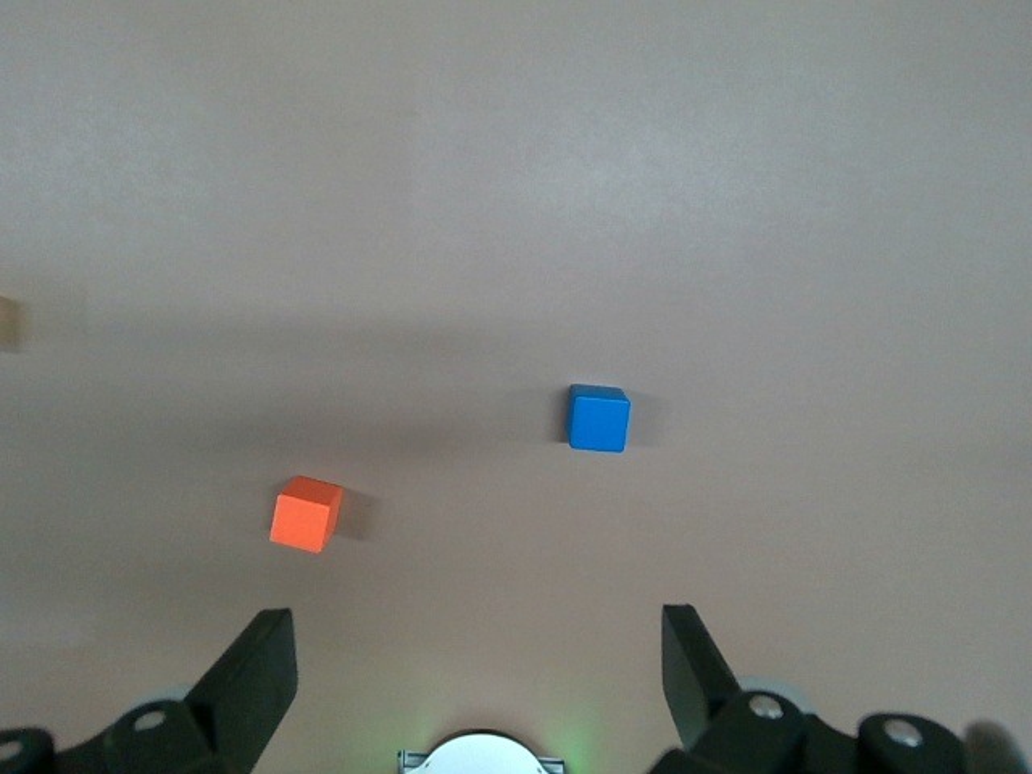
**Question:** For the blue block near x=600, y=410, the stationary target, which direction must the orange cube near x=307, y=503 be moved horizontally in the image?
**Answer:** Right.

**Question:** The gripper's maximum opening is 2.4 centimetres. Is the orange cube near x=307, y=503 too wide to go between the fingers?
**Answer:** Yes.

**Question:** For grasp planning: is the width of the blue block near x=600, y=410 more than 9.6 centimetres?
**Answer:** No.

